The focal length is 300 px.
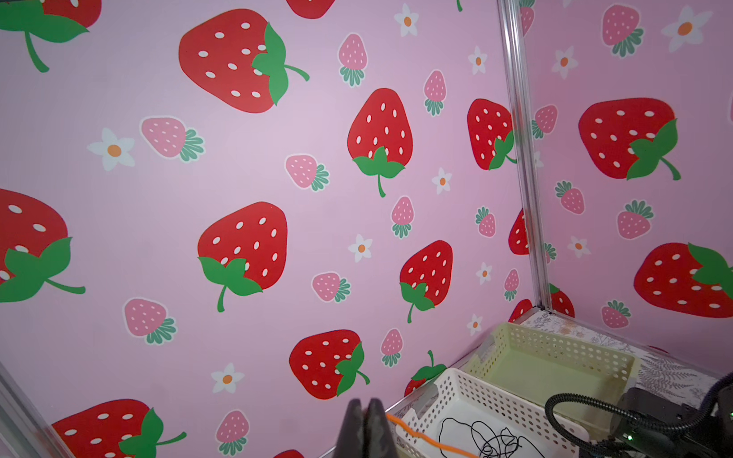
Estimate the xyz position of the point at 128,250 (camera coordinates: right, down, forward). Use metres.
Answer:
(-0.419, 0.037, 0.527)

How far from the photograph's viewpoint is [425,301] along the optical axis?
81.3cm

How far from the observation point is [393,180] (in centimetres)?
73.0

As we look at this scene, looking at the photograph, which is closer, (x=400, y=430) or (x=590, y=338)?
(x=400, y=430)

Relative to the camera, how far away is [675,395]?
0.597 metres

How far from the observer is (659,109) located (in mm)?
595

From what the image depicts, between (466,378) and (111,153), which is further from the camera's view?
(466,378)

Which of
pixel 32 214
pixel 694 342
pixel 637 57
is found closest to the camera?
pixel 32 214

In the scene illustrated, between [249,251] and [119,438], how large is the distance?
1.311 feet

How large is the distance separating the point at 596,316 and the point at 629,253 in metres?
0.228

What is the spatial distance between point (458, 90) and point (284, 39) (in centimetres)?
43.1

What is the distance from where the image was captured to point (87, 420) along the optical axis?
1.712ft

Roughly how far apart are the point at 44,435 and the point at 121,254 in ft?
1.000

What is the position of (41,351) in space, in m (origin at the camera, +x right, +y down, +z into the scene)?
(-0.540, 0.189, 0.488)

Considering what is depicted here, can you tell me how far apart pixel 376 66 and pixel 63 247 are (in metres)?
0.660

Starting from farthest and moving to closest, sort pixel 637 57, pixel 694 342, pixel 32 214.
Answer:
1. pixel 694 342
2. pixel 637 57
3. pixel 32 214

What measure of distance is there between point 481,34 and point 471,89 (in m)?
0.128

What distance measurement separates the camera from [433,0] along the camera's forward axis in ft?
2.343

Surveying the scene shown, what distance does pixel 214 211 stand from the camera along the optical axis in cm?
57.9

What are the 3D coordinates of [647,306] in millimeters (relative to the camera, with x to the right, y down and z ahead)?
(694, 180, 731)

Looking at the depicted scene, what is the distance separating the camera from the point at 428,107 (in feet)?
2.441

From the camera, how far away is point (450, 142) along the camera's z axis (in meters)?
0.785

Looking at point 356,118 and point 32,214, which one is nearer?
point 32,214
